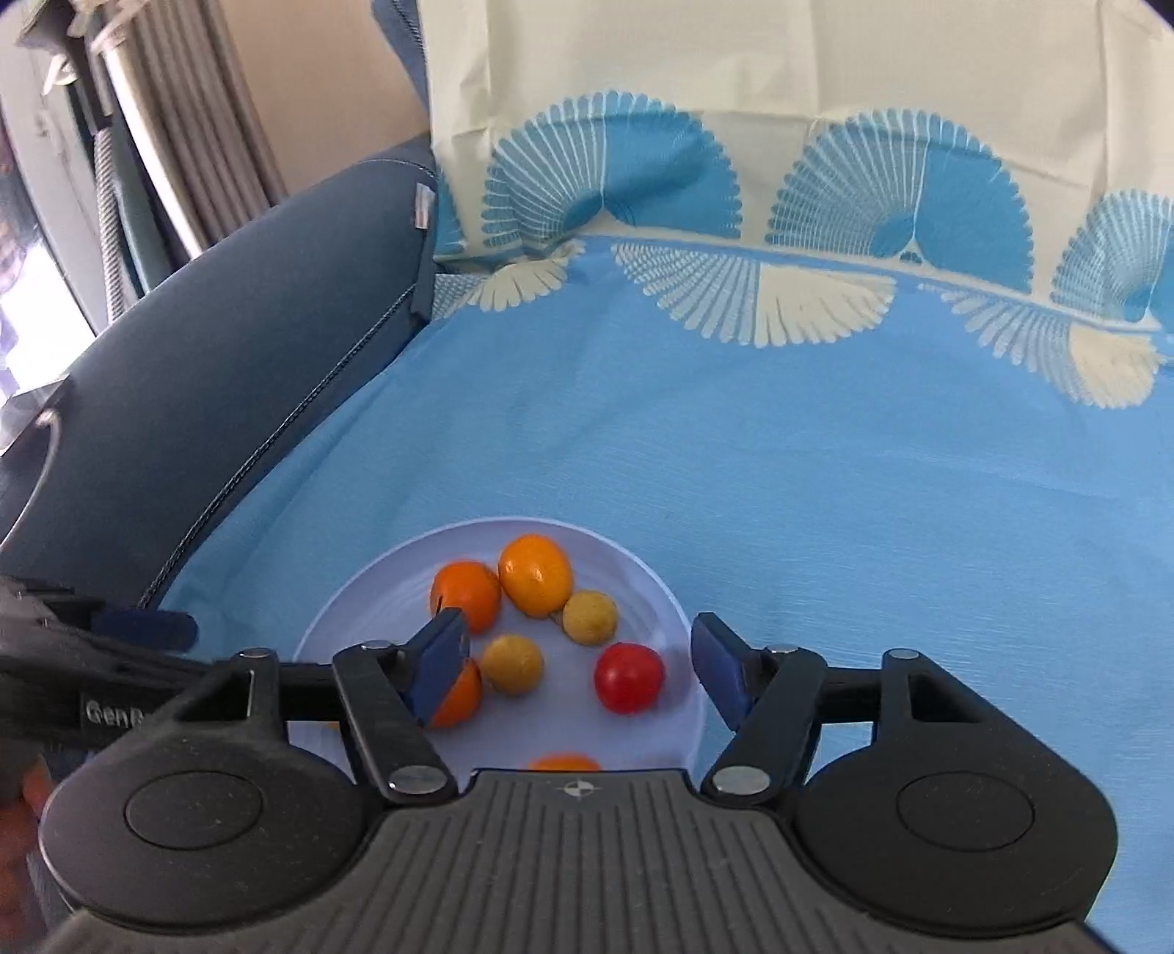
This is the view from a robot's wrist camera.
> Is the round orange fruit at [536, 574] too wide to fit in a gripper that opens to 1.9 cm? Answer in JSON.
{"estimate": true}
> Against the cherry tomato at [629, 674], is the blue cloth at [862, 494] down or up in the picture? Answer in JSON.
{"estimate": "up"}
> Is the cherry tomato at [629, 674] narrow enough to be grasped by fingers that can open only to 4 cm? Answer in JSON.
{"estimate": true}
> Taking the cherry tomato at [629, 674] as the fixed target, in which direction, right or left, must the blue cloth at [862, 494] travel within the frame? Answer in JSON.
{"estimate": "left"}
